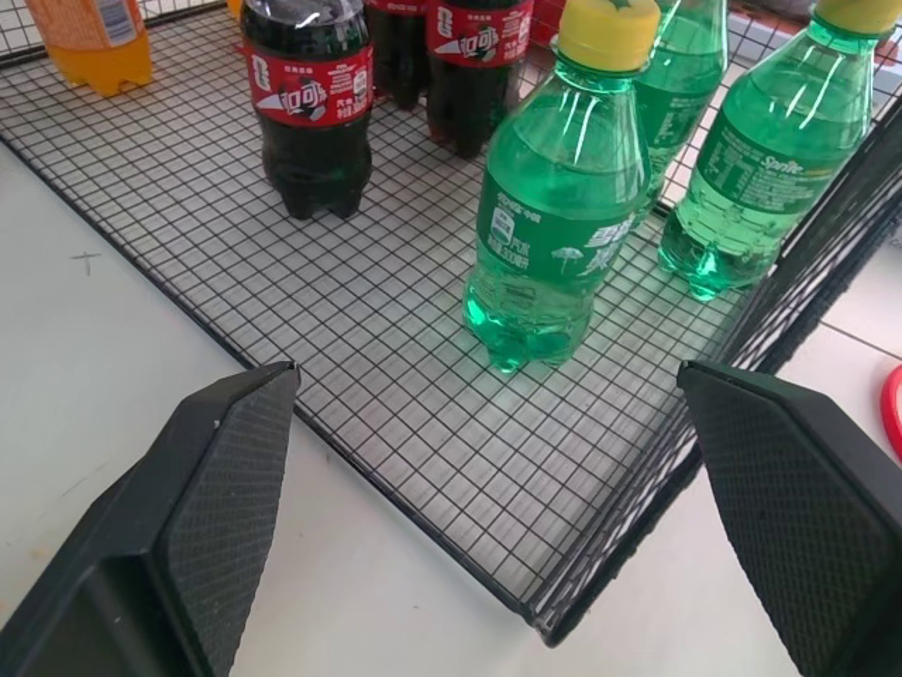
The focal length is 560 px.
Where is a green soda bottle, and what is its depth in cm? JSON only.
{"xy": [565, 182], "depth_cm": 19.6}
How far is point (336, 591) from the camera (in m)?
0.213
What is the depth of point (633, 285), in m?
0.332
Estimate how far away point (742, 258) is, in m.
0.301
